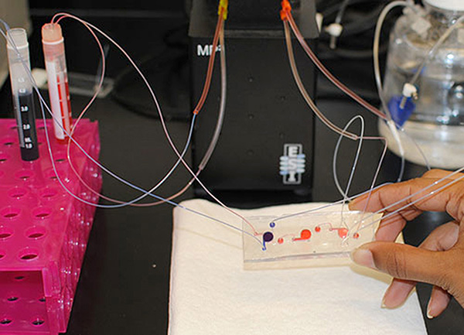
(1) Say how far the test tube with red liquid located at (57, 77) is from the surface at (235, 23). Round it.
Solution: Straight line: 12 centimetres.
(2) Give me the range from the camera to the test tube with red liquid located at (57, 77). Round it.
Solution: It's about 65 centimetres away.
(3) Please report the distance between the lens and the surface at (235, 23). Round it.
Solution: Roughly 66 centimetres.
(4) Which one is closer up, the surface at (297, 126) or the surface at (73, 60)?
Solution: The closer one is the surface at (297, 126).
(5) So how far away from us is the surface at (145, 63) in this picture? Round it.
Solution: It's 85 centimetres away.
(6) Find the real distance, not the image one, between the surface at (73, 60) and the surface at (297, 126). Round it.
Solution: 26 centimetres
